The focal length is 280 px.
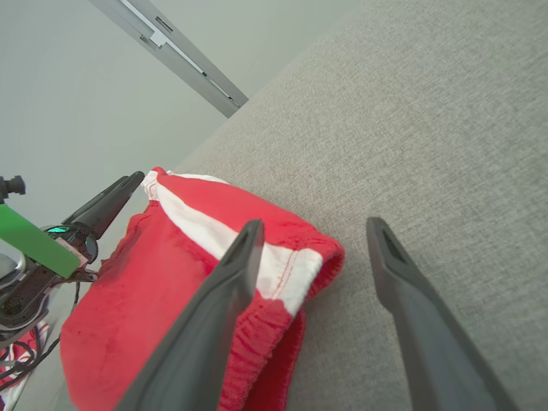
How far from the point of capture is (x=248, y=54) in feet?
2.047

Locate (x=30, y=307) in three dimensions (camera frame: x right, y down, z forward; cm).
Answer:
(-20.6, 8.6, 25.2)

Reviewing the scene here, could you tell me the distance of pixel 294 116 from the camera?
0.238 metres

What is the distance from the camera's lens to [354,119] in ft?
0.590

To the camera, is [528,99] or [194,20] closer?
[528,99]

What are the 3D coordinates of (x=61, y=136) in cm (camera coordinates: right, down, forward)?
(-52.4, -17.1, 73.7)

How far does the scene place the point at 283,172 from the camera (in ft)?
0.670

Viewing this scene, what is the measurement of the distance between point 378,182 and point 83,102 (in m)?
0.764

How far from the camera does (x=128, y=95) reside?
674 millimetres

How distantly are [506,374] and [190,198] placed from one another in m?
0.209

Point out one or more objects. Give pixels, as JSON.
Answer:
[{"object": "garment", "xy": [127, 302]}]

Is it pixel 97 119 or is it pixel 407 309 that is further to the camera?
pixel 97 119

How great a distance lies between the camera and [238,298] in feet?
0.277

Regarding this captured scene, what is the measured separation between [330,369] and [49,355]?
0.446m

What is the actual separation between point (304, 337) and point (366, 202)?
2.84 inches

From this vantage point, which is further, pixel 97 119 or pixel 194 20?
pixel 97 119

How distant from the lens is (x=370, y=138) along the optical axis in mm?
161

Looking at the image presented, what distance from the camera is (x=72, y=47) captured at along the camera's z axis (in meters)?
0.599
